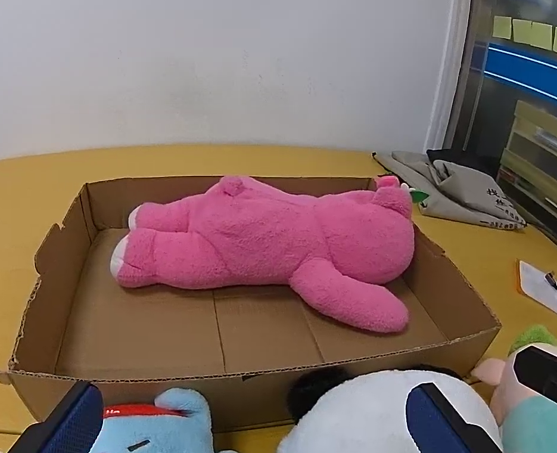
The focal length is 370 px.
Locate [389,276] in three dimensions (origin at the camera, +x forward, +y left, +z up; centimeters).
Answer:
(42.6, -13.4, -5.8)

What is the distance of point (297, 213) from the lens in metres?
0.421

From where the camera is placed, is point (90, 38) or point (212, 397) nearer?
point (212, 397)

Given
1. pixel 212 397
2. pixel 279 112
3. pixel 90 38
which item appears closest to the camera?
pixel 212 397

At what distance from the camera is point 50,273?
0.321 m

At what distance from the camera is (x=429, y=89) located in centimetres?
97.9

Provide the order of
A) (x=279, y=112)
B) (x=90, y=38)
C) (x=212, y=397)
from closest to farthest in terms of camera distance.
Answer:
1. (x=212, y=397)
2. (x=90, y=38)
3. (x=279, y=112)

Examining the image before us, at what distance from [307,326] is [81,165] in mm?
685

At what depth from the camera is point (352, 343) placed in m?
0.387

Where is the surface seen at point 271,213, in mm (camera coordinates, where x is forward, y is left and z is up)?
(410, 7, 14)

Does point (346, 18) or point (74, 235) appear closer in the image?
point (74, 235)

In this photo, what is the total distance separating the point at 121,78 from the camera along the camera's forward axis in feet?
2.591

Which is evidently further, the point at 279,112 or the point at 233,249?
the point at 279,112

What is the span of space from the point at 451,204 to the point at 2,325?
83.9cm

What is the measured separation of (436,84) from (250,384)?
3.414 feet

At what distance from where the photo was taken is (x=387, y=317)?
1.278 ft

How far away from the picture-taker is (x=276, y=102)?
913 mm

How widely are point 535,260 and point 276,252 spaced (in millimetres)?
627

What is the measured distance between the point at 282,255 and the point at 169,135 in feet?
2.062

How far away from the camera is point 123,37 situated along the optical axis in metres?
0.739

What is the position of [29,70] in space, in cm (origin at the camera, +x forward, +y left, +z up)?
(70.4, 60.9, 41.8)

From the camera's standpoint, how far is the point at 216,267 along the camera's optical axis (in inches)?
15.73

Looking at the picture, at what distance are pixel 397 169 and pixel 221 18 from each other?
0.568 metres
